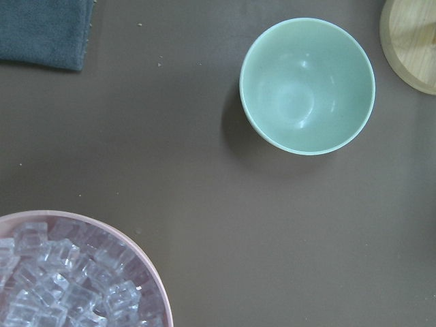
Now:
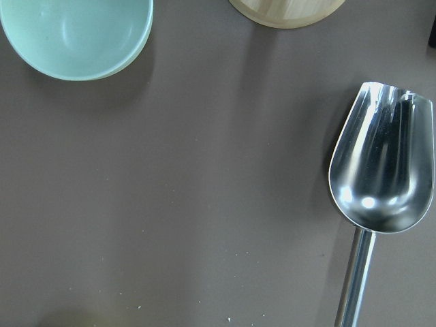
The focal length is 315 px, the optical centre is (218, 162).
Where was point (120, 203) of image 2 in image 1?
[319, 262]
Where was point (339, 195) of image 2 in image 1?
out of view
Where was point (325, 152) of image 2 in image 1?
out of view
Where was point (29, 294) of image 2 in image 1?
out of view
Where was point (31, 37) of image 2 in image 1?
[256, 117]
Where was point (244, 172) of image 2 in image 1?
[425, 222]
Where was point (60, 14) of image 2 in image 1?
[262, 93]
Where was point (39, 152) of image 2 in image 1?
[241, 221]
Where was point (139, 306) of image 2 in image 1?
out of view
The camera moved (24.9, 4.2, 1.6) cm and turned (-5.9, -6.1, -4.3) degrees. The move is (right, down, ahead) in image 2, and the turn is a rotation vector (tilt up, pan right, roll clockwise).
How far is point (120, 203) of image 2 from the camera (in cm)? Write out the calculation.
Match in image 1: (319, 262)
Lens distortion: small
With the camera's turn undone = (319, 262) rotated by (5.9, 6.1, 4.3) degrees = (347, 239)
Disparity in x = 347 - 120 = 227 px
Pixels from centre = 347 - 218 = 129 px
Depth = (focal length * move right - pixels from centre * move ahead) / disparity = (315 * 24.9 - 129 * 1.6) / 227 = (7843.5 - 206.4) / 227 = 7637.1 / 227 = 33.6 cm
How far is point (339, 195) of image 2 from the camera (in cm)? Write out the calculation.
Match in image 1: out of view, so can't triangulate
Depth: about 29.7 cm
